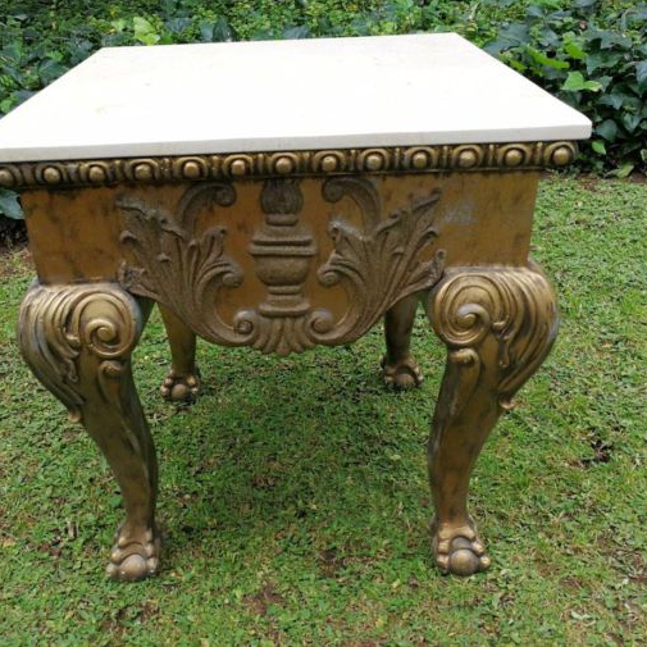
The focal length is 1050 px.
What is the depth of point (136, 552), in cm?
123.1
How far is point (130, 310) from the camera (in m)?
1.047
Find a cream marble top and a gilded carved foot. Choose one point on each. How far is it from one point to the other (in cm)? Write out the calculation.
Cream marble top: at (277, 100), depth ~ 105.9 cm
Gilded carved foot: at (478, 384), depth ~ 109.5 cm
Gap in the image plane ~ 35.8 cm
Depth gap = 109.5 - 105.9 = 3.6 cm
Total distance = sqrt(gap in the image plane**2 + depth gap**2) = sqrt(35.8**2 + 3.6**2) = 36.0 cm
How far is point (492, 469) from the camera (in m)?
1.384
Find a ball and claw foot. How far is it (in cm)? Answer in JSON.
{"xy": [133, 556], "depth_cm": 122.8}
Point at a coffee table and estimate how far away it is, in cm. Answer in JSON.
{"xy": [283, 233], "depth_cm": 102.6}
